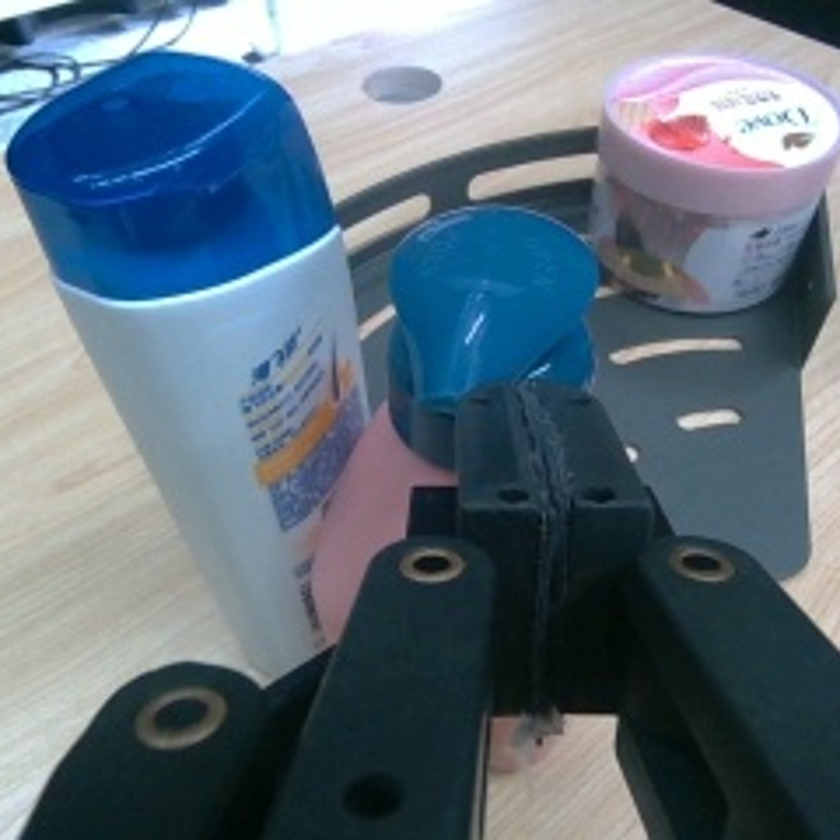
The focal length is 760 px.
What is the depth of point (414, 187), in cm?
33.6
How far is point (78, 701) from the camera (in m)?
0.222
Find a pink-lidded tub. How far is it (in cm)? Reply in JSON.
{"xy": [715, 173], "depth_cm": 27.5}
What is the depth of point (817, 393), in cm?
29.9
